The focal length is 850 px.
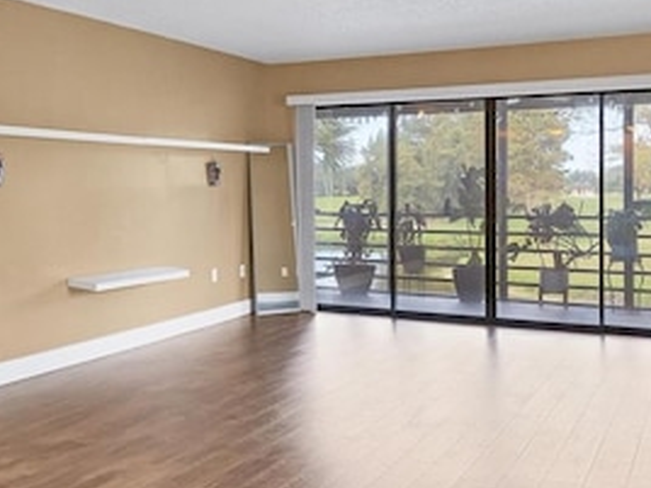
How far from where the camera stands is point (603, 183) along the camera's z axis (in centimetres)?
751

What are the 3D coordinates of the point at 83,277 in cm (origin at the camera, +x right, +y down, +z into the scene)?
(-181, 25, 624)

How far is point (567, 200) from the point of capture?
302 inches

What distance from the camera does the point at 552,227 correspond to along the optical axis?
774 centimetres

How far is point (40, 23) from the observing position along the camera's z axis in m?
5.82

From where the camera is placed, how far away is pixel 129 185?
6793mm

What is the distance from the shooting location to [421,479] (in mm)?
3871

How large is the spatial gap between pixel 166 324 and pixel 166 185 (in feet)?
3.91

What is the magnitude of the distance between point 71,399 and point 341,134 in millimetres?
4373

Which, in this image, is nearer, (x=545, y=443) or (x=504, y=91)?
(x=545, y=443)

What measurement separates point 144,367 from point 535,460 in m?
2.98

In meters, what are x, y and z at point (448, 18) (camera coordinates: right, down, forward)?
(0.92, -1.73, 6.49)

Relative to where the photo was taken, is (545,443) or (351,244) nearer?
(545,443)

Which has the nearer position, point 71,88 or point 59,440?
point 59,440

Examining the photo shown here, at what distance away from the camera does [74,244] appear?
6159 mm

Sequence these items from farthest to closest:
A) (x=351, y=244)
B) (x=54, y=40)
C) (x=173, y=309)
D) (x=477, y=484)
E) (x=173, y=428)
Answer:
(x=351, y=244) → (x=173, y=309) → (x=54, y=40) → (x=173, y=428) → (x=477, y=484)

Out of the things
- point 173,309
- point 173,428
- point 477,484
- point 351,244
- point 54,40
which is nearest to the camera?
point 477,484

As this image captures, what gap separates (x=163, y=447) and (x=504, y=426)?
1823mm

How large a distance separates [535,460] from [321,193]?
494 cm

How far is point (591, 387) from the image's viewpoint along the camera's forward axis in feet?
18.4

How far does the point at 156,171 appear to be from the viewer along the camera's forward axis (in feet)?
23.5

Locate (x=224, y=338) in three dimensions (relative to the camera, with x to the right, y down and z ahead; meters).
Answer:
(-0.86, 0.80, 7.21)

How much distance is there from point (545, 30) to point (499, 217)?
1774mm
